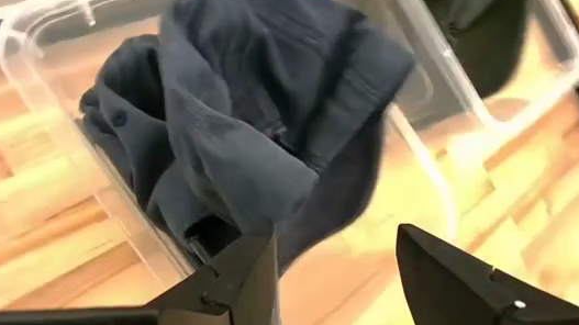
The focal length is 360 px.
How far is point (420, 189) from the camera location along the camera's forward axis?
486 millimetres

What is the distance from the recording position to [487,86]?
1.323 feet

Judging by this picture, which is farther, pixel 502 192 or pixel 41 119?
pixel 502 192

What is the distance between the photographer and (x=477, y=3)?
15.08 inches

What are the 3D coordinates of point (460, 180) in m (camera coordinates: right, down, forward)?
(0.255, 0.027, 0.513)

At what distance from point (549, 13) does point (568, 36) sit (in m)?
0.052

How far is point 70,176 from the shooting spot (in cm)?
33.7

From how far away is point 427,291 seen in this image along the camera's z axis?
0.082m

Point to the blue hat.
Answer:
[252, 118]

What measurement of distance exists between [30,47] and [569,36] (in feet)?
2.581

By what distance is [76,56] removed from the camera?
14.57 inches

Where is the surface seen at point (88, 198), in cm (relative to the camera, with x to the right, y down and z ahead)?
(-18.5, 3.3, 33.6)

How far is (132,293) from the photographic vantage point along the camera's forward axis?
13.09 inches

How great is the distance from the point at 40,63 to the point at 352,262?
15.24 inches

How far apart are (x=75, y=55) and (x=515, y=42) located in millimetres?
465

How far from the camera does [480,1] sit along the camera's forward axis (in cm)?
38.0

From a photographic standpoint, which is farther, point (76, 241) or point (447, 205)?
point (447, 205)

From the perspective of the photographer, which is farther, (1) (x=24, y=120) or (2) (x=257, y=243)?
(1) (x=24, y=120)
